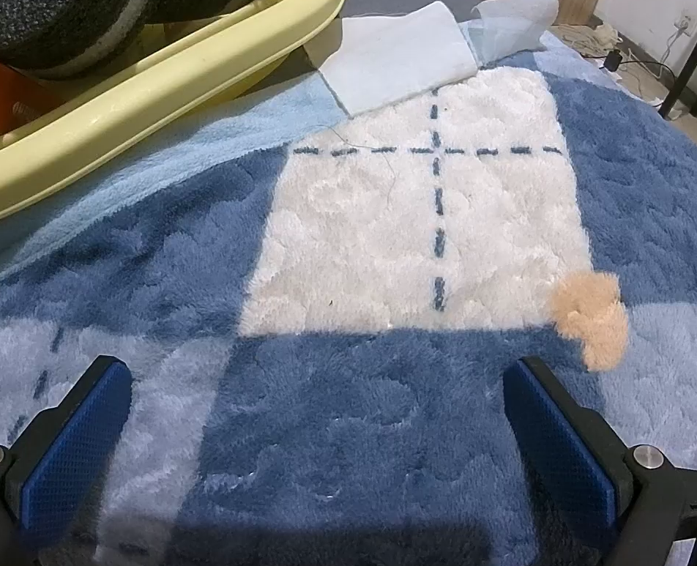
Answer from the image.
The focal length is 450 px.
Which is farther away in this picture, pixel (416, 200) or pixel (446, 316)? Pixel (416, 200).
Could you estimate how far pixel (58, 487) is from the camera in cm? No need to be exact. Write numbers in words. Six centimetres.
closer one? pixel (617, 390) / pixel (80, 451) Pixel (80, 451).
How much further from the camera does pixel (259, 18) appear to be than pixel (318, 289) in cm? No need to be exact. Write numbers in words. Three centimetres.
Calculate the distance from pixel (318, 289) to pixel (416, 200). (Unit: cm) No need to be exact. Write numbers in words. Five centimetres.
